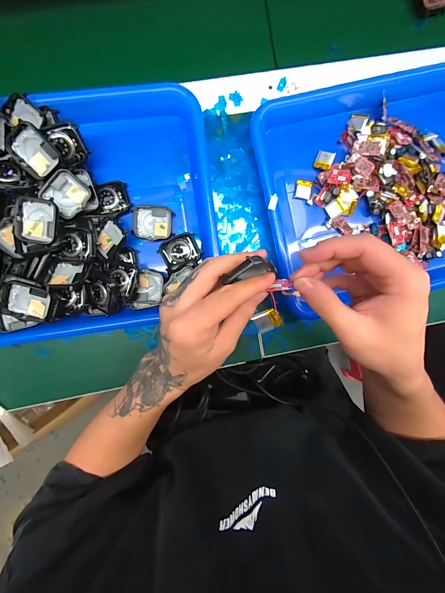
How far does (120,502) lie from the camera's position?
25.1cm

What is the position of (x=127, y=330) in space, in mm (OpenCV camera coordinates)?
(-118, 42, 316)

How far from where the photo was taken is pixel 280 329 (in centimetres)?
33.4

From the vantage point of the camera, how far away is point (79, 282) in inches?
10.57

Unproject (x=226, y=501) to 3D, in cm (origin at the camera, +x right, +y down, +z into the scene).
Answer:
(0.3, 18.8, 23.5)

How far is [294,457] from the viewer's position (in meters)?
0.260

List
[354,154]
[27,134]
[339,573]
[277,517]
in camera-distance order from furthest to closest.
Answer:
1. [354,154]
2. [27,134]
3. [277,517]
4. [339,573]

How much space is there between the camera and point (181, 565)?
0.197 meters

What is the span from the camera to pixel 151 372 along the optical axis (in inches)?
9.54

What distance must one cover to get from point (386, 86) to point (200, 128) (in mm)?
215

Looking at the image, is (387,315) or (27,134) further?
(27,134)

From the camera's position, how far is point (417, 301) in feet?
0.579

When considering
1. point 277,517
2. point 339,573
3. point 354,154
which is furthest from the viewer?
point 354,154

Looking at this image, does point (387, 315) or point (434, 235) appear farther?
point (434, 235)

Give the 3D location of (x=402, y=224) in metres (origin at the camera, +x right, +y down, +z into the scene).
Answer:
(0.215, -0.086, 0.305)

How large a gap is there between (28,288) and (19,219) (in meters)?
0.068

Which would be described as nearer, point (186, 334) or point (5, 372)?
point (186, 334)

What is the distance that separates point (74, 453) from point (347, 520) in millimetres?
284

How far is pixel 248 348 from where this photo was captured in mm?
333

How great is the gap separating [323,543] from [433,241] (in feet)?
1.112

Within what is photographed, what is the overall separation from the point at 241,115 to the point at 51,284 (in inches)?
11.28

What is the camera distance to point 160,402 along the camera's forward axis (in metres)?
0.240

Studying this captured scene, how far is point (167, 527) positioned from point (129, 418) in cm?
9.8
